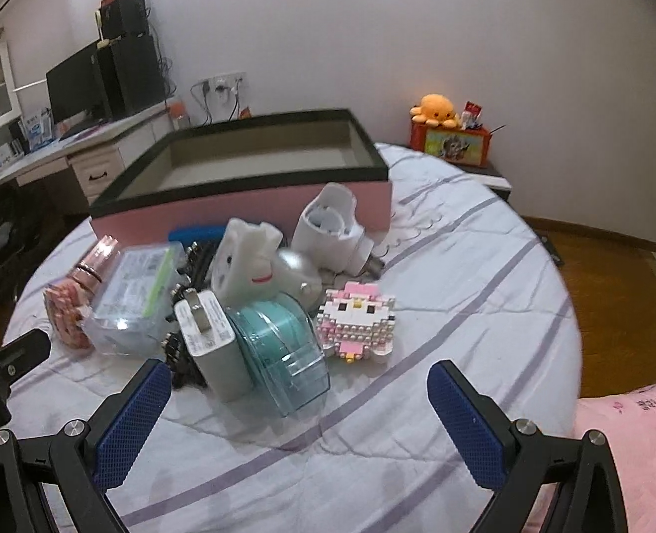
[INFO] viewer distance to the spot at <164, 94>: 1.15 m
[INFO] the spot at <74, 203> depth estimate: 1.70 m
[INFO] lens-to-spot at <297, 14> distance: 0.97 m
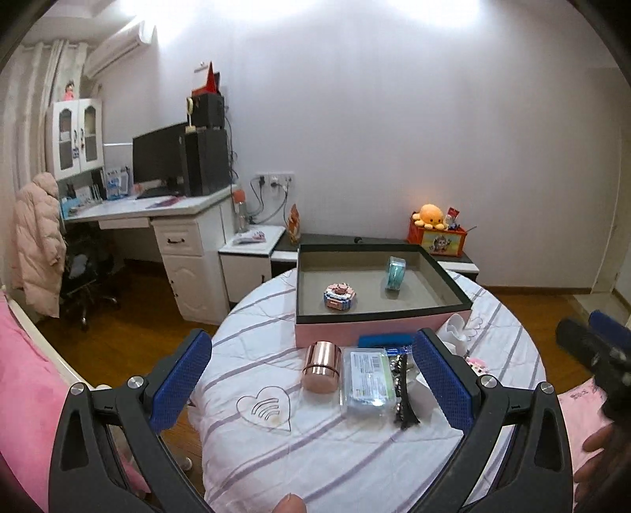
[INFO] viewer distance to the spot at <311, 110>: 1.23 m
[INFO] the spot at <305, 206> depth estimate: 1.49 m
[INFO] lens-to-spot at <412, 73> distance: 1.02 m
